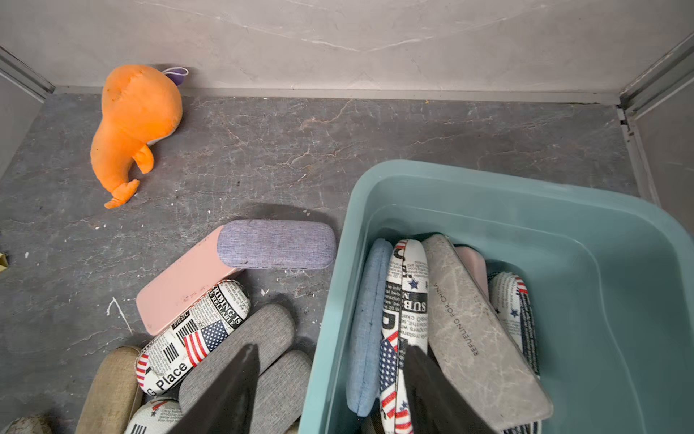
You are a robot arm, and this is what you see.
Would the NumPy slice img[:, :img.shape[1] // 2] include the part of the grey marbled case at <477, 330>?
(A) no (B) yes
(A)
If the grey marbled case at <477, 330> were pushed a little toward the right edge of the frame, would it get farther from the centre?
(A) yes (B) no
(A)
